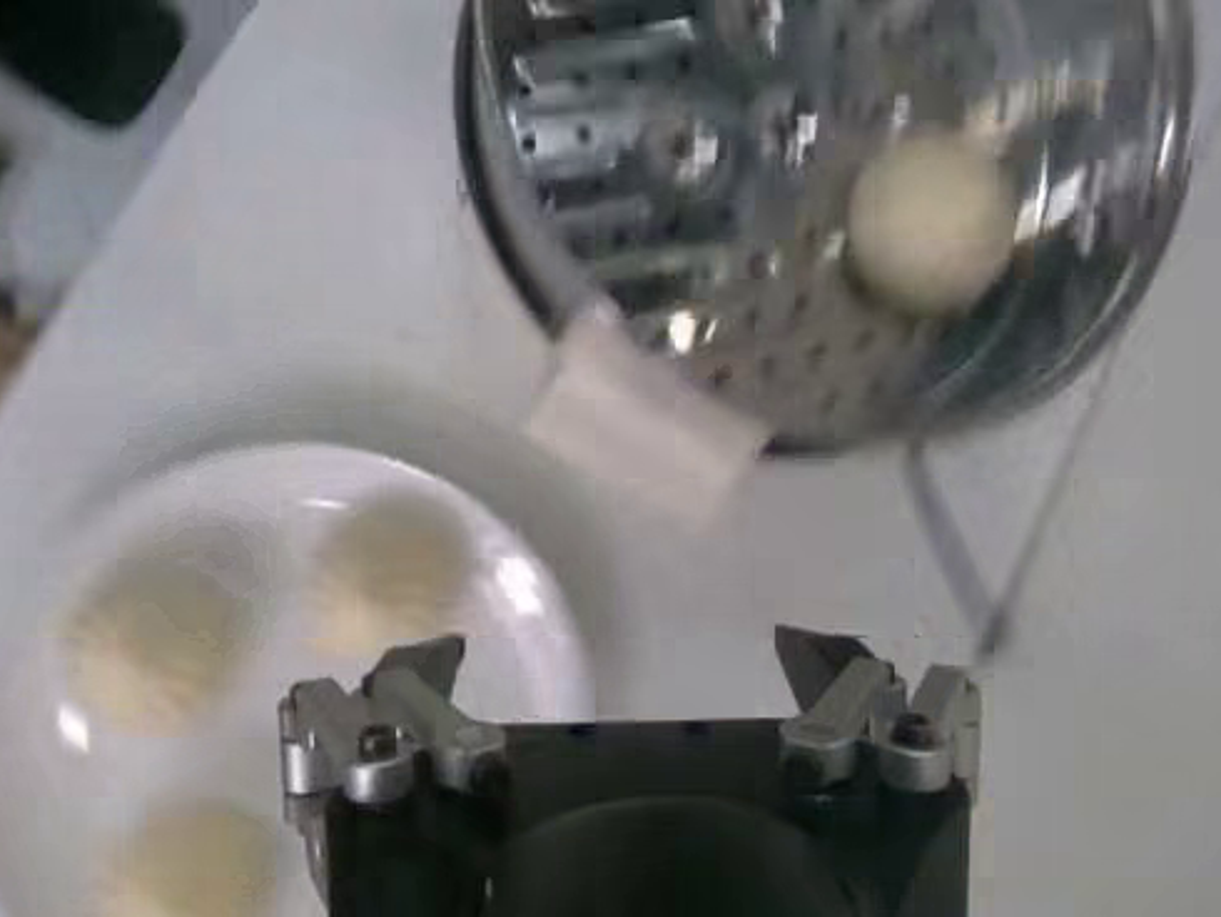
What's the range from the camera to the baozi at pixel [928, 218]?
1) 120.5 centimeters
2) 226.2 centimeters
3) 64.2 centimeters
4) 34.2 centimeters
4
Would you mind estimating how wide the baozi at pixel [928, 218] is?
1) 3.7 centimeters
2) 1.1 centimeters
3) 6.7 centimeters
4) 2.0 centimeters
3
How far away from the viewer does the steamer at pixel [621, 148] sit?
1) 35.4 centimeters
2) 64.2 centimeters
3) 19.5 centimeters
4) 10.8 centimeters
1
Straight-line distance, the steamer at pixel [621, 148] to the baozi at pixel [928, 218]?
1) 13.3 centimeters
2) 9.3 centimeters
1
